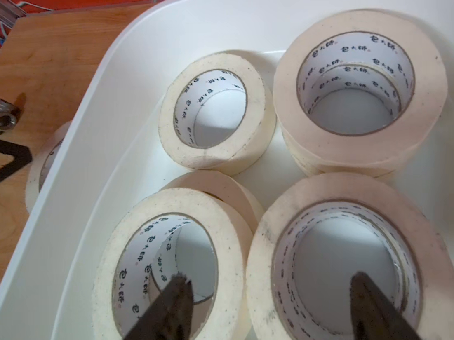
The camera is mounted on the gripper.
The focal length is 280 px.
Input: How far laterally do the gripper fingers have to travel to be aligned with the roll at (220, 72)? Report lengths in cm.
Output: 5.3 cm to the left
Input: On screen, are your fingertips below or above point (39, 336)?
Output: above
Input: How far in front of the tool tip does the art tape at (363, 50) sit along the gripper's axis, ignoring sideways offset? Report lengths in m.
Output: 0.172 m
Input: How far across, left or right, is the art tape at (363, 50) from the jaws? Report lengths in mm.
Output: 77 mm to the right
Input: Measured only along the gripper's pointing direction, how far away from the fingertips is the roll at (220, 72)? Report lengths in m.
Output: 0.226 m
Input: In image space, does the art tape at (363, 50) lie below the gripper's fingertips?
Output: no
